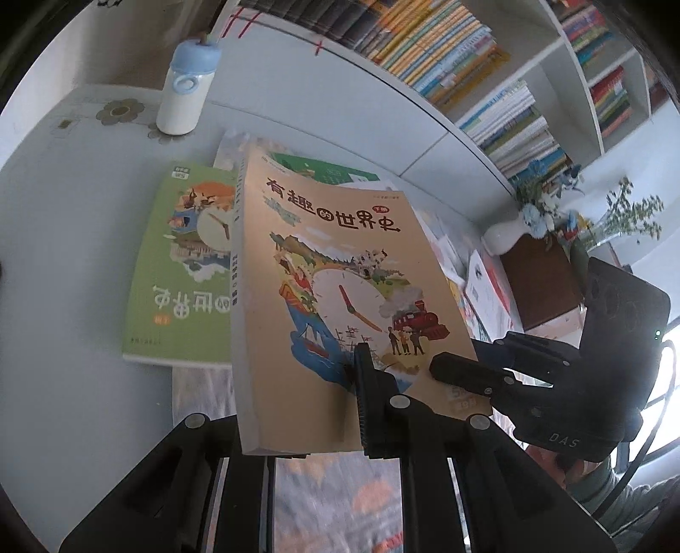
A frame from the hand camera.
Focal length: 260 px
The 3D distance between the surface at (196,276) and the surface at (205,123) comes to 25 centimeters.
From the camera, the surface at (517,107) is more distant than the surface at (285,502) by 24 centimeters.
The straight-line distance between the surface at (139,293) and the surface at (517,107) is 74 centimeters.
